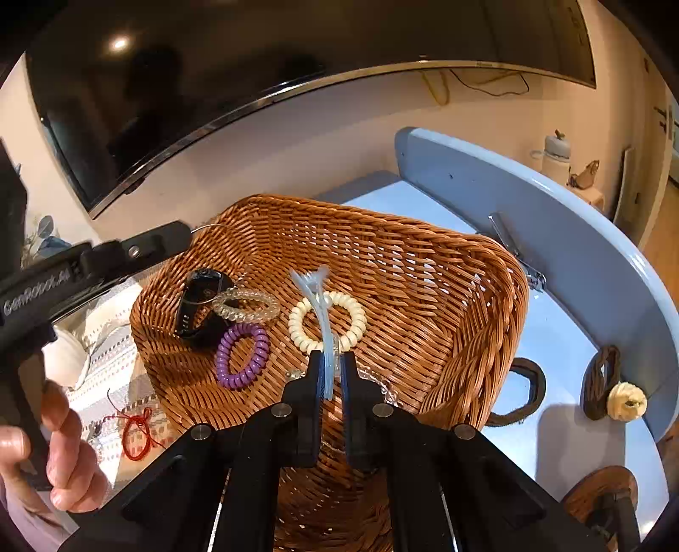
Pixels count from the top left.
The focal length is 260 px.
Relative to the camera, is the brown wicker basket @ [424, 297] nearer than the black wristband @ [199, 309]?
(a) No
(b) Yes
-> (b)
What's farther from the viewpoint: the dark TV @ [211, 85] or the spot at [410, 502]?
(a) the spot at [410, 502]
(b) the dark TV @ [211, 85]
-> (b)
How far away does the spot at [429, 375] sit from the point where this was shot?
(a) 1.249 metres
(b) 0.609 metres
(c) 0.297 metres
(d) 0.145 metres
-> (d)
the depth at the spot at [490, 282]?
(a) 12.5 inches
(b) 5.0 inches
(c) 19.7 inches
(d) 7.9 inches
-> (b)
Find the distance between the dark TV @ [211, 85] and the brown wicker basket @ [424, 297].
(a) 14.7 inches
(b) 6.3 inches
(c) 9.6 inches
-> (c)
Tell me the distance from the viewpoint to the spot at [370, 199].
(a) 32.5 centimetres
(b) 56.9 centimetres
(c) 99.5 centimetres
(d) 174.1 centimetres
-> (a)
